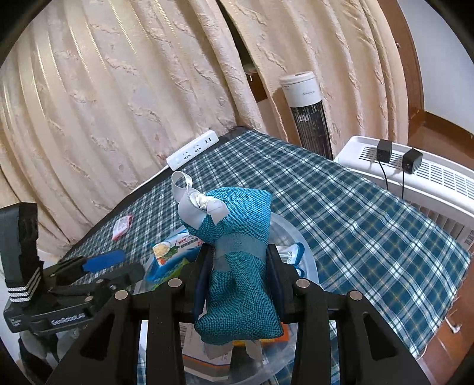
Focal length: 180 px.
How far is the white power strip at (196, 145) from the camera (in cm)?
59.1
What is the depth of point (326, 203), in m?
0.219
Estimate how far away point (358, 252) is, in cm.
15.2
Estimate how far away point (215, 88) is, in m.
0.506
